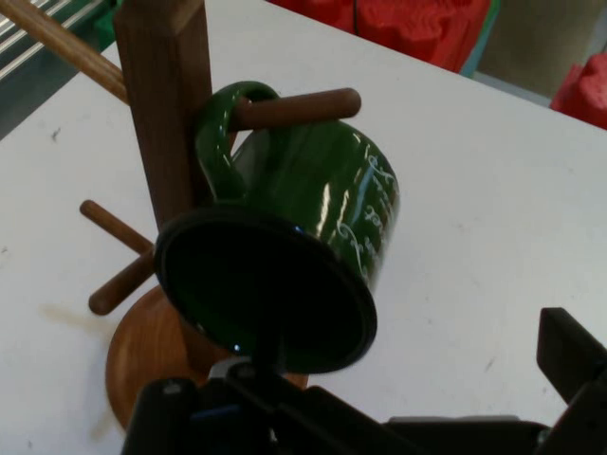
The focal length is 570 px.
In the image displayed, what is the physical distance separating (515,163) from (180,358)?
38.6 cm

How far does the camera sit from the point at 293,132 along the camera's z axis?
234 mm

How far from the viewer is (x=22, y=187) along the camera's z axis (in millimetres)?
542

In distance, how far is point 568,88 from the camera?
783mm

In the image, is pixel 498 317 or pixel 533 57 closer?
pixel 498 317

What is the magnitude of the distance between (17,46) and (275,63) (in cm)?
29.9

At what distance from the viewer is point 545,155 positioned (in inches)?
23.79

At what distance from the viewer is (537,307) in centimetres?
49.9

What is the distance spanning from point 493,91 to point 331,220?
520mm

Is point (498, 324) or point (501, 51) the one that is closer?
point (498, 324)

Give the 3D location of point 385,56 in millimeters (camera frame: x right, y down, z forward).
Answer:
(96, -203, 683)

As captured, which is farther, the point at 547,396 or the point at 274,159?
the point at 547,396

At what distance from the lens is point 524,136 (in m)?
0.619

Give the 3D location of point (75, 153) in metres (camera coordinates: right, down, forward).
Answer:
(-0.226, -0.073, 0.572)

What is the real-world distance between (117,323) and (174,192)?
0.258 metres

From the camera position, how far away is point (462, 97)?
0.649 m

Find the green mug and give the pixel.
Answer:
[285, 257]

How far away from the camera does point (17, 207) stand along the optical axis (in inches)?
20.81
